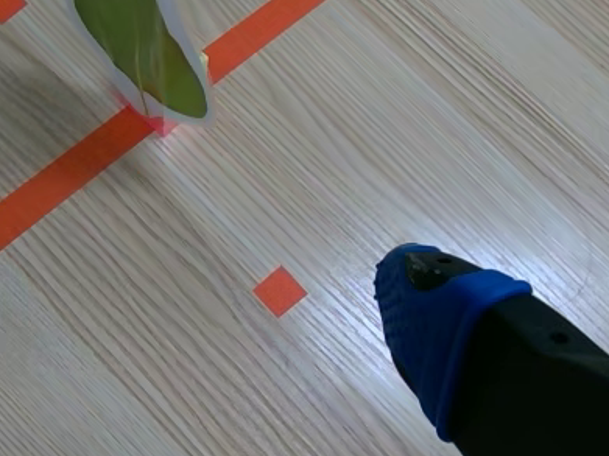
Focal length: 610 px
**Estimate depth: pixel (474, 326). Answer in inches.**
Looks like 3.9 in.

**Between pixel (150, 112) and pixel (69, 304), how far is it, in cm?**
Roughly 10.1 cm in a straight line.

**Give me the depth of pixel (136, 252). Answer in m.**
0.294 m.

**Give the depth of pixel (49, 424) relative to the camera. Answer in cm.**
Maybe 26.1 cm.

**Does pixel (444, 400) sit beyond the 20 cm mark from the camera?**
no

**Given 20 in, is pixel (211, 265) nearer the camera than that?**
yes

